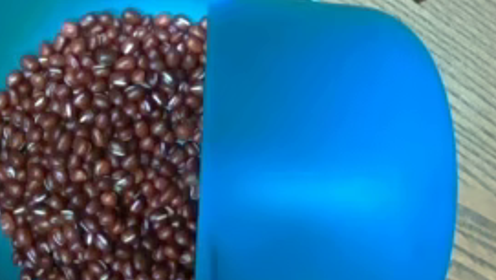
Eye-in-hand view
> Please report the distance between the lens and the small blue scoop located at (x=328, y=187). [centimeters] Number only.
10.7
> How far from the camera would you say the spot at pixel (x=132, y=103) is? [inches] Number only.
9.0
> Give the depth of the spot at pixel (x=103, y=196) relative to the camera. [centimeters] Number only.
22.5
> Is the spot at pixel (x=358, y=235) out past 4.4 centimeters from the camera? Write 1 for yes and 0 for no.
1
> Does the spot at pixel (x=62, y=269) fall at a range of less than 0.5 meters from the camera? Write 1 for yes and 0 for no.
1
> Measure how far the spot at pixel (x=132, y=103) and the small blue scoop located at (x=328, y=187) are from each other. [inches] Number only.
5.4
